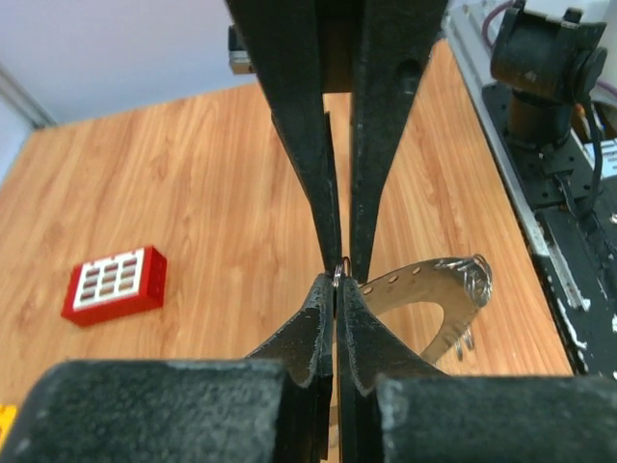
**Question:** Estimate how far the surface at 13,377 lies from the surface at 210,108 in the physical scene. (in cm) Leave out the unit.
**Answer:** 42.7

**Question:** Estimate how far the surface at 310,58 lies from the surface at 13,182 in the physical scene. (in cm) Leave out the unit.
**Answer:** 72.7

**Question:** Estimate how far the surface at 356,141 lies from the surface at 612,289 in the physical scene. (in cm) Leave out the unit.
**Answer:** 33.5

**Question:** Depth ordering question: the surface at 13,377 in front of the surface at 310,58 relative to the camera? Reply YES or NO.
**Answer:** NO

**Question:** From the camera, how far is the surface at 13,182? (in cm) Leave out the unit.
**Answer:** 67.4

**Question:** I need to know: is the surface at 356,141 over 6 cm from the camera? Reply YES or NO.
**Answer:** YES

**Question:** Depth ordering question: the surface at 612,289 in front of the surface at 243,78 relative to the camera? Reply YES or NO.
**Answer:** YES

